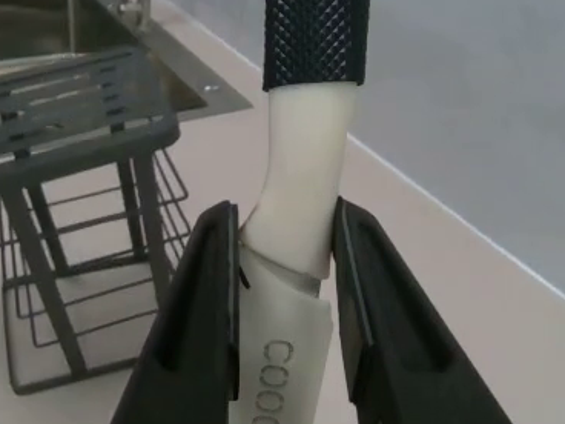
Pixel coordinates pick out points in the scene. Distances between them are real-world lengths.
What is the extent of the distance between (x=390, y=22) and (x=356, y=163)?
0.604ft

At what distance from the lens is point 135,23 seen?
0.978 m

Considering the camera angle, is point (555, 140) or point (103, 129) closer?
point (103, 129)

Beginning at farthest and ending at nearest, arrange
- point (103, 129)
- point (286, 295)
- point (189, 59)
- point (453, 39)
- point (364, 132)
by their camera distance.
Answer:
point (189, 59)
point (364, 132)
point (453, 39)
point (103, 129)
point (286, 295)

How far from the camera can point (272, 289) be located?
119mm

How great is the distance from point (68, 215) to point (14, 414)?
0.798 ft

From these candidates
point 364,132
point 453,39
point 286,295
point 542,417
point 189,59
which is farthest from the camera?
point 189,59

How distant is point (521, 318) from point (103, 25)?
95.0 centimetres

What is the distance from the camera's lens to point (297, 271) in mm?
120

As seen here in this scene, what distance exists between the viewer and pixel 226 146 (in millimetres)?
723

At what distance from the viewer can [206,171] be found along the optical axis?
0.681m

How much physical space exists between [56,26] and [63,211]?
70.0cm

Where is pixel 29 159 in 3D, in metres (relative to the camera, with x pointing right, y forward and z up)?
(-0.141, 0.270, 0.029)

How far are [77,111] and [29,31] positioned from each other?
0.914 m

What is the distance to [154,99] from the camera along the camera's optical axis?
1.033 feet

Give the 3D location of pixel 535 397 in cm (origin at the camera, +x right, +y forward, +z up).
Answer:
(23.4, 47.7, -17.3)

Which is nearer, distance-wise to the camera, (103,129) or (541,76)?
(103,129)

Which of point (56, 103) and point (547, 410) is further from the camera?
point (547, 410)

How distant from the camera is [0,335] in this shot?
1.392ft

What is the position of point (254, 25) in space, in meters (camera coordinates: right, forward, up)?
(-0.052, 0.882, 0.323)

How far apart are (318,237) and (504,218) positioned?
0.521 m

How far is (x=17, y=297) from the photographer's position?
455 millimetres

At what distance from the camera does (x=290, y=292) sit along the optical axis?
0.119 metres
